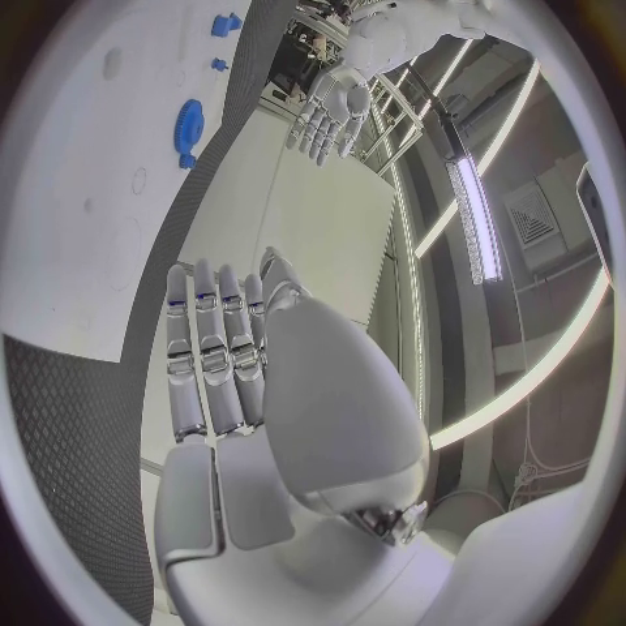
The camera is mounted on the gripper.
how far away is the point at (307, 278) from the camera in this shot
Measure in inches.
40.3 inches.
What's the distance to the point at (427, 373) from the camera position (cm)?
148.9 centimetres.
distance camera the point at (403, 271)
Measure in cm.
195.2 centimetres.
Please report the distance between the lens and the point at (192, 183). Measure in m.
0.263 metres.
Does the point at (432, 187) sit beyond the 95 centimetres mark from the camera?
Yes.
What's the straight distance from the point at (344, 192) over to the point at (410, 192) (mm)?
1454 millimetres.
